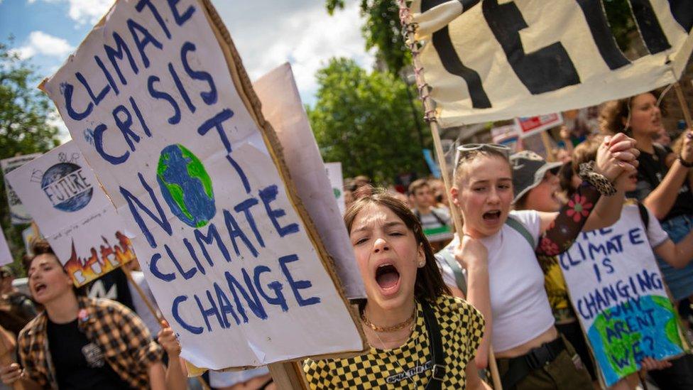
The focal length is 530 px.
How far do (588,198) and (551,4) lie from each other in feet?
3.25

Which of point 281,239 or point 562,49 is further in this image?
point 562,49

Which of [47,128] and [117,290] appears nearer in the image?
[117,290]

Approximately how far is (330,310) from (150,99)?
69 centimetres

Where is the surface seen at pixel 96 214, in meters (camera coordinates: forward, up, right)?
(3.52, -0.13, -1.65)

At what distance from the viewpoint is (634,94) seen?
2.45m

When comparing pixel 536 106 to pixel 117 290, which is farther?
pixel 117 290

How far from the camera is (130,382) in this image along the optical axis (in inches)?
118

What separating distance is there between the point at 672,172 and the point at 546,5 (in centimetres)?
116

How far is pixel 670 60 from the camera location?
2395mm

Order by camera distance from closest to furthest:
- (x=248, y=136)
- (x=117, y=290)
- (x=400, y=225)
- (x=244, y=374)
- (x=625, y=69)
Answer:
1. (x=248, y=136)
2. (x=400, y=225)
3. (x=625, y=69)
4. (x=244, y=374)
5. (x=117, y=290)

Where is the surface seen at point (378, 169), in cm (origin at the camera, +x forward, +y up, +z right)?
(3550, 170, 215)

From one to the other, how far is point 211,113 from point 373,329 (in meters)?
0.95

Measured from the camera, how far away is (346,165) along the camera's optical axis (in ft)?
118

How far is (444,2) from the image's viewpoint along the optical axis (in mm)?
2660

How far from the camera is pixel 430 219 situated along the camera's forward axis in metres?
7.07

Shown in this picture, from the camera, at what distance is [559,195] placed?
4273 mm

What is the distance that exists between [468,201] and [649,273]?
1.18m

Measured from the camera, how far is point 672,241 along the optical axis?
3.12 meters

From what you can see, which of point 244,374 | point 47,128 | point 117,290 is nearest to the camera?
point 244,374

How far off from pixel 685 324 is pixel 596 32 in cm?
239

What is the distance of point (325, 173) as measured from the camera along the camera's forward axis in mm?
1197

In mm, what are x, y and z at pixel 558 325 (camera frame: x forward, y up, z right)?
(2879, -702, 1145)
